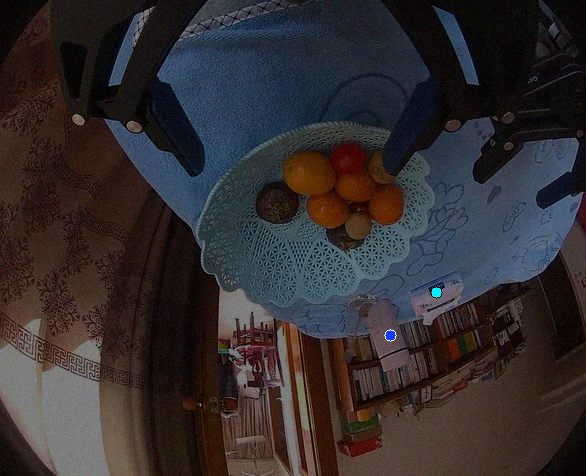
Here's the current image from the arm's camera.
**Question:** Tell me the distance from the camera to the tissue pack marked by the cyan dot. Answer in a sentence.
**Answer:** By my estimate, the tissue pack marked by the cyan dot is 407 mm from the camera.

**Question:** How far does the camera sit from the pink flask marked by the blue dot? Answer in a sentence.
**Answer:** The scene depth at the pink flask marked by the blue dot is 407 mm.

